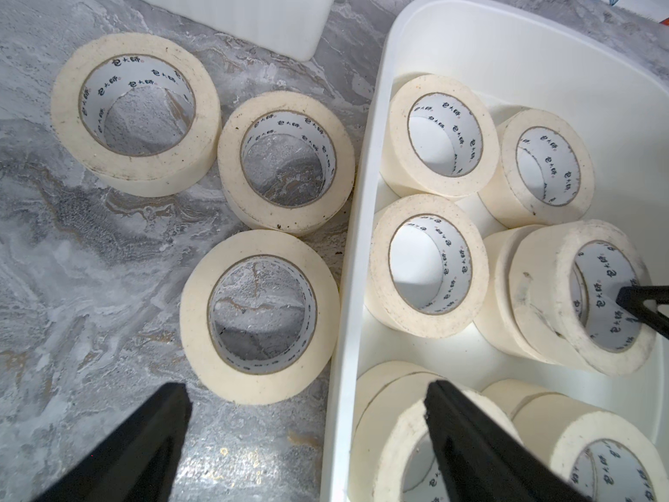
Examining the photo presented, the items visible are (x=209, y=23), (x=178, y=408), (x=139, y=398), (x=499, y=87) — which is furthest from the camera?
(x=499, y=87)

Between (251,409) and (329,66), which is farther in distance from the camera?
(329,66)

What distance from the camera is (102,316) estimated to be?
0.205 meters

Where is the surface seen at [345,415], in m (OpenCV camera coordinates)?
(0.005, 0.083, 0.164)

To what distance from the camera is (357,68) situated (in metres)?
0.303

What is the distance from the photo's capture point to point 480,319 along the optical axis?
0.955 feet

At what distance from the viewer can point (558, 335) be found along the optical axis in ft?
0.803

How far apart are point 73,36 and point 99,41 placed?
61 millimetres

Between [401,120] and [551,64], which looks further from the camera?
[551,64]

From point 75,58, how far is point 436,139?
0.327m

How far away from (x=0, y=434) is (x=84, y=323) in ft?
0.257

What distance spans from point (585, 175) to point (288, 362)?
34.9 centimetres

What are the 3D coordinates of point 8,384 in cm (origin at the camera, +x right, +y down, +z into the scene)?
(-22.5, 8.6, 18.3)

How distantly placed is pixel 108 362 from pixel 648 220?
1.688ft

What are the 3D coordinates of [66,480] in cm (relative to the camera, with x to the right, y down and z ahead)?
(-5.8, 4.6, 5.9)

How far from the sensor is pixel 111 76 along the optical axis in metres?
0.209

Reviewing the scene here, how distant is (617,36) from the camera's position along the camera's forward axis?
446 mm

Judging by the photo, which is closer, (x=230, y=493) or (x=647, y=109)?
(x=230, y=493)

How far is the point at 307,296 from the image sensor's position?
0.242 meters

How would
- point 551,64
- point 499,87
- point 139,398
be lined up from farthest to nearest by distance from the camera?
point 499,87 > point 551,64 > point 139,398

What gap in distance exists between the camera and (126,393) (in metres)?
0.205

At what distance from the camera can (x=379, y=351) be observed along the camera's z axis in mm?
268

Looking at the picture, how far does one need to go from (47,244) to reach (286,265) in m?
0.182
